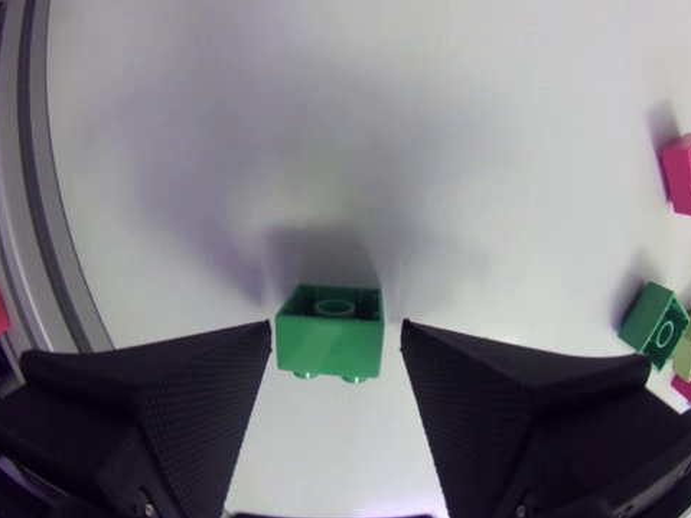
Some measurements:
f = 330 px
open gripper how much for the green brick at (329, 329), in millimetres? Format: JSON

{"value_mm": 31}

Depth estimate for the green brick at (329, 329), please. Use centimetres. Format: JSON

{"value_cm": 9.1}

